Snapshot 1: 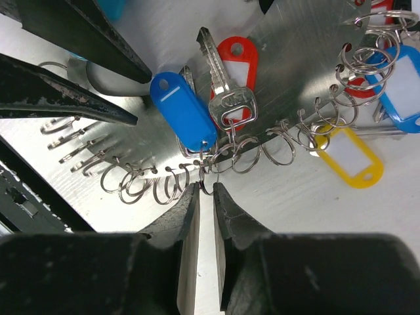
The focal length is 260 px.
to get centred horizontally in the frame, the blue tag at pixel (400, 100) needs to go left.
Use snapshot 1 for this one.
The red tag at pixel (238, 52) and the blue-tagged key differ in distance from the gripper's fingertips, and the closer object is the blue-tagged key.
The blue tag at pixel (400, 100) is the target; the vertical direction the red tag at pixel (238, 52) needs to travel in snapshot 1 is down.
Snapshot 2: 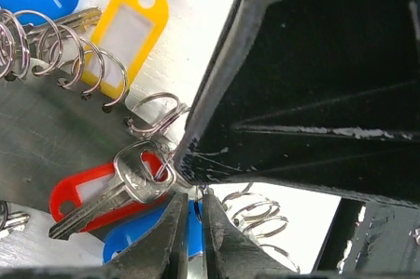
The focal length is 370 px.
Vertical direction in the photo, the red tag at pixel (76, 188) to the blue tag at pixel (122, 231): down.
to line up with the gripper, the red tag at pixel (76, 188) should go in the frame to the right.
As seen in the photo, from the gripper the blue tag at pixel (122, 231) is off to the left.
